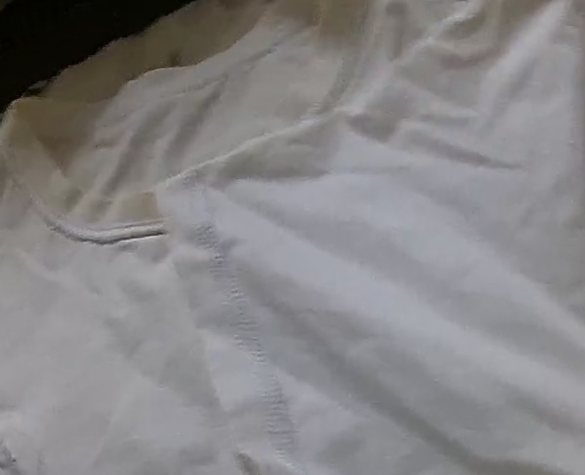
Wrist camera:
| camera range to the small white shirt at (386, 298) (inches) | 7 |
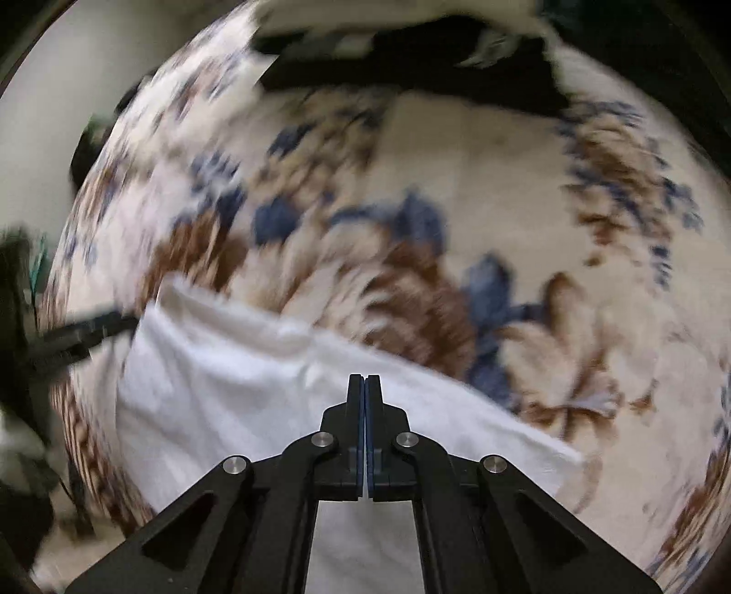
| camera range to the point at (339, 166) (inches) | 8 |
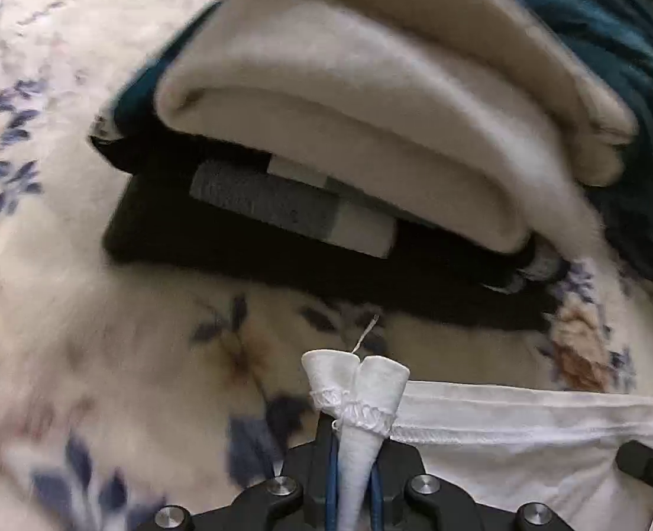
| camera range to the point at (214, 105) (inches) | 5 |
